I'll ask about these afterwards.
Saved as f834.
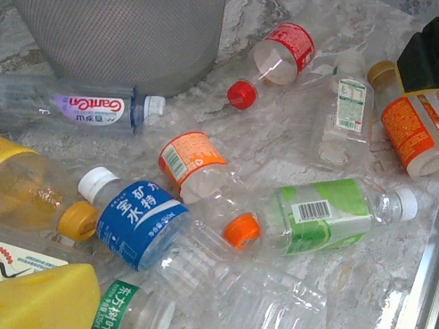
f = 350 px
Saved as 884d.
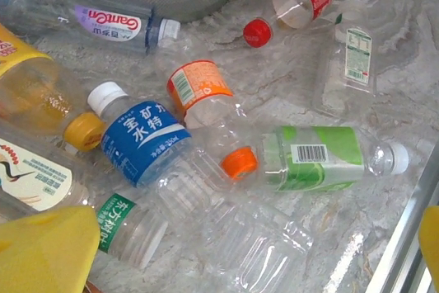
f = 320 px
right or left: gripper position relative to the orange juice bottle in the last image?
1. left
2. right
2
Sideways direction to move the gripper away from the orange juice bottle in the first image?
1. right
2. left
1
